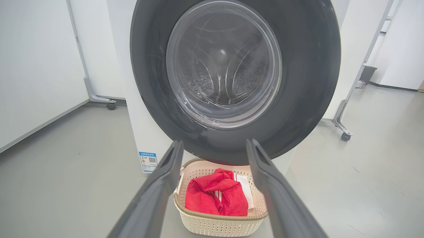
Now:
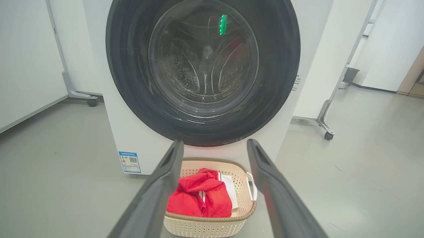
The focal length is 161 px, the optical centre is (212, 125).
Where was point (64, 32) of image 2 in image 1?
[85, 41]
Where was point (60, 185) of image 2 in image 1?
[85, 184]
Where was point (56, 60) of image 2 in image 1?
[78, 67]
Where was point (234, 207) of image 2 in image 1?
[250, 207]
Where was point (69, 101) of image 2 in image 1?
[90, 105]
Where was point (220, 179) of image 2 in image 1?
[235, 180]
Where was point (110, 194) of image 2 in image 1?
[131, 192]
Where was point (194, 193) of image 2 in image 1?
[211, 192]
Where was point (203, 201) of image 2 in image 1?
[219, 200]
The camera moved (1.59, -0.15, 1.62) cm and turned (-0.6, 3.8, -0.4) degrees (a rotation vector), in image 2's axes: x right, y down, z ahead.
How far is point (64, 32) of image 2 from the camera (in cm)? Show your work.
Match in image 1: (85, 41)
Lens distortion: too large to triangulate
Depth ≈ 88.4 cm
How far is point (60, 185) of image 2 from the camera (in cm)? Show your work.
Match in image 1: (85, 184)
Lens distortion: too large to triangulate
Depth ≈ 49.7 cm
